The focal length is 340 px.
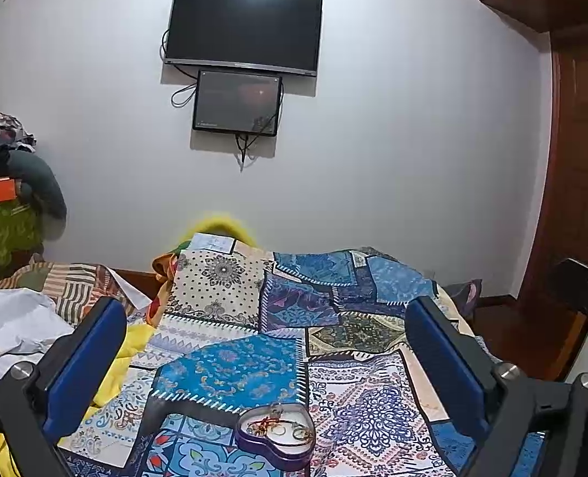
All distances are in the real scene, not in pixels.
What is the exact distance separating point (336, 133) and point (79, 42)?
1.45m

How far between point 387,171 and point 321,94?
0.53 m

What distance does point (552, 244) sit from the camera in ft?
5.67

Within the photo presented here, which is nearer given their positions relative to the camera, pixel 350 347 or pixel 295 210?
pixel 350 347

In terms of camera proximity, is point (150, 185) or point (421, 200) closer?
point (150, 185)

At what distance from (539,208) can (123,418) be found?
8.257 feet

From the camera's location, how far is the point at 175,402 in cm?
40.3

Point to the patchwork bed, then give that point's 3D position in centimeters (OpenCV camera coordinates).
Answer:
(352, 404), at (8.9, 24.4, 44.4)

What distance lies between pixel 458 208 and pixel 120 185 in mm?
1901

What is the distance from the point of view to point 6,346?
19.98 inches

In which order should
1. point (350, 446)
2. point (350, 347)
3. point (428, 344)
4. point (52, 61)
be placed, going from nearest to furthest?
point (428, 344), point (350, 446), point (350, 347), point (52, 61)

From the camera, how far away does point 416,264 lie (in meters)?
1.91

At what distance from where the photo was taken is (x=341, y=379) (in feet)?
1.67

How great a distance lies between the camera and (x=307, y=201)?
1695 mm

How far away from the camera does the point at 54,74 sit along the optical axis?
50.27 inches

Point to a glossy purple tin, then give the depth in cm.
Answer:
[276,435], 36.6 cm

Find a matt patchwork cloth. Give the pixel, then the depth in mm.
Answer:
[243, 366], 512 mm

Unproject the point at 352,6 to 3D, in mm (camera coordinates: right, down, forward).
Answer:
(335, -1193, 1425)

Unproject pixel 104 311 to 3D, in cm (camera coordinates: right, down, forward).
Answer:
(-6.4, 2.7, 10.0)

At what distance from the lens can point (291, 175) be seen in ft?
5.39
